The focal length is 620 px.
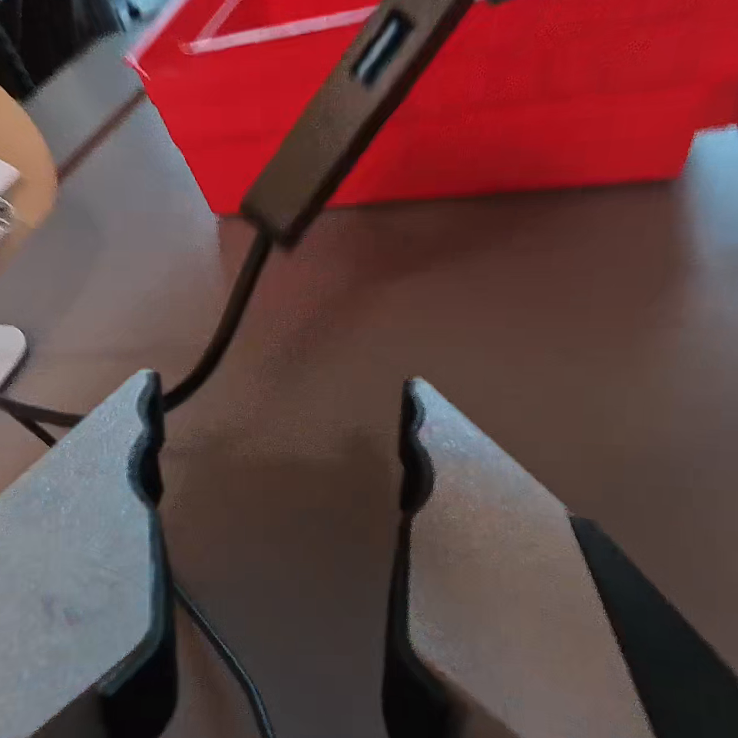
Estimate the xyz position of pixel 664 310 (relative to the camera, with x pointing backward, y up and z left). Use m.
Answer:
(-0.290, 0.022, -0.122)

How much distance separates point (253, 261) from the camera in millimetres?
177

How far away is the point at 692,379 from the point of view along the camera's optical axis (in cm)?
26.2

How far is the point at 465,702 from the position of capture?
2.55 inches

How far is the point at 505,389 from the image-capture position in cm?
27.2

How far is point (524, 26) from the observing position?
0.984 feet

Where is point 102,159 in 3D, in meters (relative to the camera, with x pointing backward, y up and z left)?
(-0.514, 0.172, 0.228)

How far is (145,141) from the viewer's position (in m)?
0.52

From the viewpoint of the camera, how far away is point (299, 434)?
10.72 inches

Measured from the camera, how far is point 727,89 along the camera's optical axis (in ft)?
1.02

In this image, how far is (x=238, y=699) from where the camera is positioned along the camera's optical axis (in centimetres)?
19.3

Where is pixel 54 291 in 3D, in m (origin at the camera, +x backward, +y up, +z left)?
(-0.388, 0.049, 0.210)
